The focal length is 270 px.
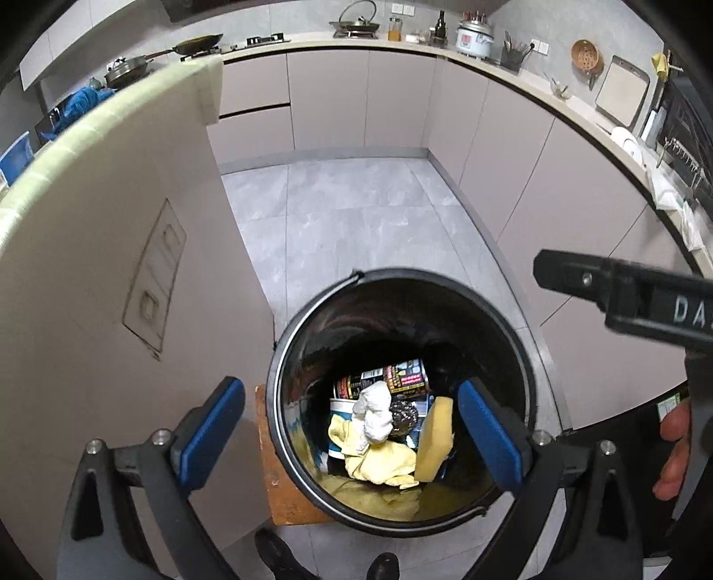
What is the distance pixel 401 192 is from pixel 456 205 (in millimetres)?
319

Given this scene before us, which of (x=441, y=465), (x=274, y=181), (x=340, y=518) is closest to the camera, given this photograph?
(x=340, y=518)

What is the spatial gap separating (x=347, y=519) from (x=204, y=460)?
0.141m

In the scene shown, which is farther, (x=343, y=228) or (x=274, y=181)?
(x=274, y=181)

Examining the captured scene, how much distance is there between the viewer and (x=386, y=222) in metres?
1.276

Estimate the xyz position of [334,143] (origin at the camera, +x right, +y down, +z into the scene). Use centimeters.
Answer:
(-8.4, -100.3, 149.2)

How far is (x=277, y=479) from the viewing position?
36.0 cm

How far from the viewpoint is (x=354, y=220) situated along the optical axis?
128.0cm

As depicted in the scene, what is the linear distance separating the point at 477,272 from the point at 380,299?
40.24 inches

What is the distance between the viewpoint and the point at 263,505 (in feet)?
1.530

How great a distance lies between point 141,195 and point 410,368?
397mm

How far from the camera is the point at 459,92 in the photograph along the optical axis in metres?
0.991

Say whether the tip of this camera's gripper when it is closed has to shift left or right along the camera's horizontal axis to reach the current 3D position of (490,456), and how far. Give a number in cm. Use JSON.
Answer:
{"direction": "right", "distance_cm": 4.9}

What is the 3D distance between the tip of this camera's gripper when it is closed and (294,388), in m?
0.138

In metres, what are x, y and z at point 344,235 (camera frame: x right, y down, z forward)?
(-0.017, -0.314, 1.225)

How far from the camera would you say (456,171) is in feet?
4.307

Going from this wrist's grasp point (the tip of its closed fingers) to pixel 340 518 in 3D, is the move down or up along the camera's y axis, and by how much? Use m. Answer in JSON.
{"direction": "down", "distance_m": 0.119}

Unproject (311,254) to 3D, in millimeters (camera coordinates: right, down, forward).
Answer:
(-159, -214, 1161)

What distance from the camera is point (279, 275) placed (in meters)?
1.101

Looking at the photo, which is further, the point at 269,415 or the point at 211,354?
the point at 211,354

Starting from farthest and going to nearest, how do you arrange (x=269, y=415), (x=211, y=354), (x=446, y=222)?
(x=446, y=222), (x=211, y=354), (x=269, y=415)

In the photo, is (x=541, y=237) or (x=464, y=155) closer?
(x=541, y=237)

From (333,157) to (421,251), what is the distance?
92.1cm

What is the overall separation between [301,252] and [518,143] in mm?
1035

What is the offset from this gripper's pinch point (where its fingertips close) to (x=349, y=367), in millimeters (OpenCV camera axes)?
(3, 57, 260)

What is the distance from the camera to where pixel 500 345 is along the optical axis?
0.239 metres

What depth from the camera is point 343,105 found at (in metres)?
1.257
